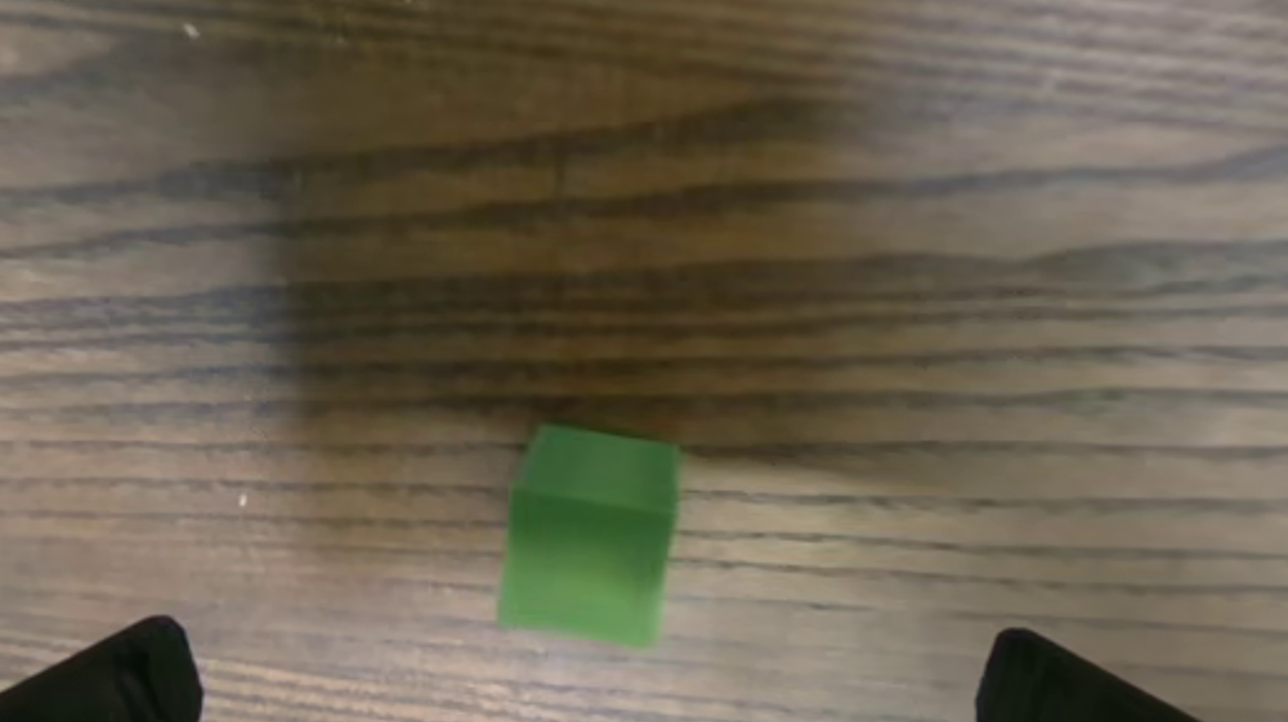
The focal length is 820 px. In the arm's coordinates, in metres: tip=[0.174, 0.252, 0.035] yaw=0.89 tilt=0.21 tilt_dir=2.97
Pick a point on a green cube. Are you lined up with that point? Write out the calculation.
Green cube: pixel (589, 534)
Going straight down, the gripper lands at: (605, 575)
Error right in the picture ≈ -0.002 m
Error up in the picture ≈ 0.007 m
Picture right, in the arm's axes = (cos(yaw), sin(yaw)) = (cos(0.89), sin(0.89)) = (0.629, 0.777)
Picture up, in the arm's axes = (-sin(yaw), cos(yaw)) = (-0.777, 0.629)
Move = error right × picture right + error up × picture up = -0.002 × (0.629, 0.777) + 0.007 × (-0.777, 0.629) = (-0.007, 0.003) m
Target = tip + move = (0.174, 0.252) + (-0.007, 0.003) = (0.167, 0.255) m
Distance to move = √((-0.007)² + 0.003²) = 0.008 m
Lined up (within 0.02 m)? 0.008 < 0.02, so yes
